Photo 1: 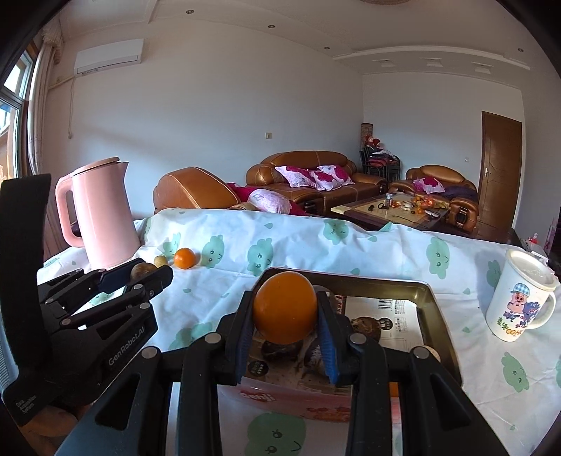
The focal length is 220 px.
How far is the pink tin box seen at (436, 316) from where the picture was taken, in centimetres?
16.9
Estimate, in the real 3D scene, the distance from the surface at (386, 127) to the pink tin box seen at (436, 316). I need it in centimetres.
472.1
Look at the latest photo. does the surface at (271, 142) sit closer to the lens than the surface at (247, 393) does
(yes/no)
no
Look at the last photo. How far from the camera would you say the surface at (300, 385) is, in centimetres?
15.8
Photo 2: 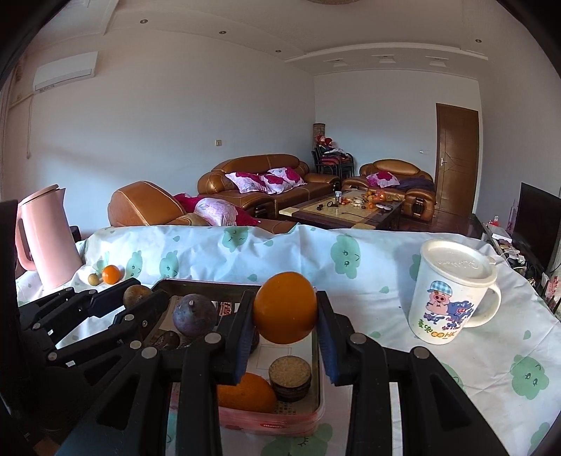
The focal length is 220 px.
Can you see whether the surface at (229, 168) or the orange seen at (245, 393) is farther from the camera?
surface at (229, 168)
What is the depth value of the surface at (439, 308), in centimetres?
16.6
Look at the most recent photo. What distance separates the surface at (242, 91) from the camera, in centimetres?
269.1
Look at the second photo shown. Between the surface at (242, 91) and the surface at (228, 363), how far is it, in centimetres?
358.9
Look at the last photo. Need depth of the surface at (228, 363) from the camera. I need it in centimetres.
6.5
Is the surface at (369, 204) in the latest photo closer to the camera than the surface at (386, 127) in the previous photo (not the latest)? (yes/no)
yes
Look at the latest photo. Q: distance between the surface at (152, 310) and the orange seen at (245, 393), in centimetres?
9.0
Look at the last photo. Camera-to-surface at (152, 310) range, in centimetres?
13.0
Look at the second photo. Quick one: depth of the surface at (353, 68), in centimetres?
314.0
